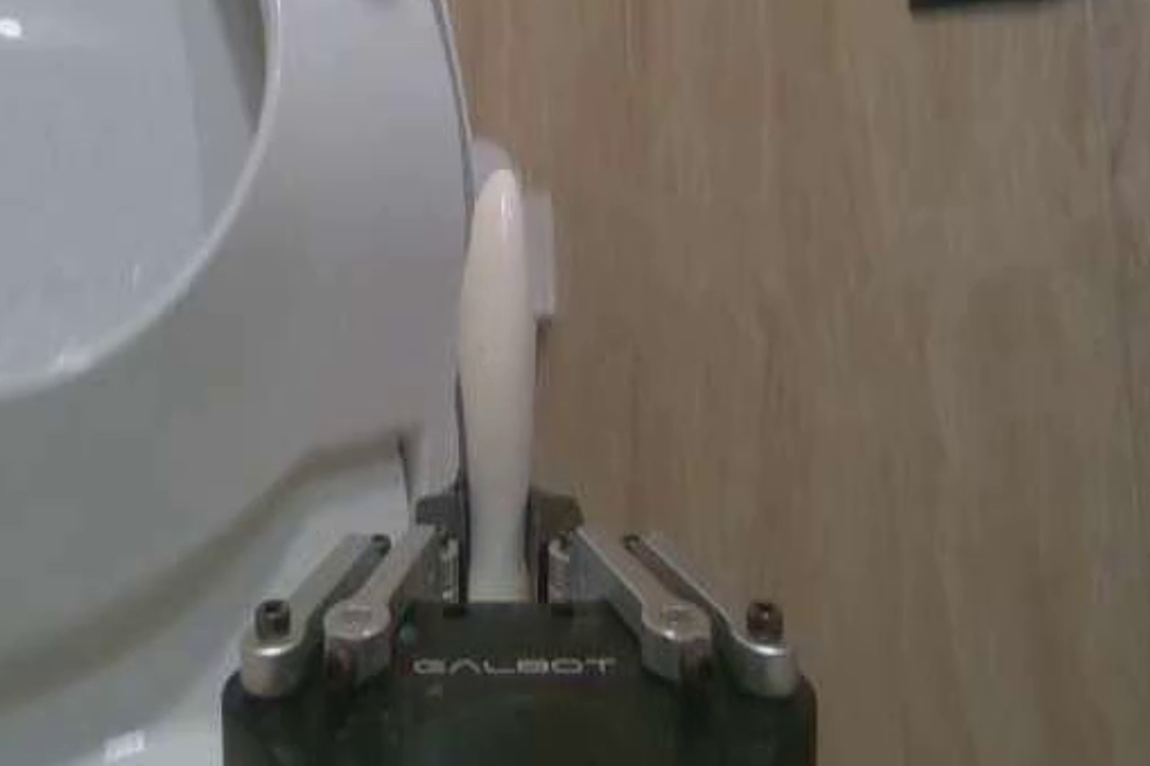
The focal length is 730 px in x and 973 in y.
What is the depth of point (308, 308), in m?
0.276
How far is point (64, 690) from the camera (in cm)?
24.7
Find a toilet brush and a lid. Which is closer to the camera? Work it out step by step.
Toilet brush: pixel (498, 344), depth ≈ 18.1 cm
Lid: pixel (75, 77), depth ≈ 30.8 cm
Comparison: 18.1 < 30.8
Closer: toilet brush
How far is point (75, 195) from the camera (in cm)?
29.9
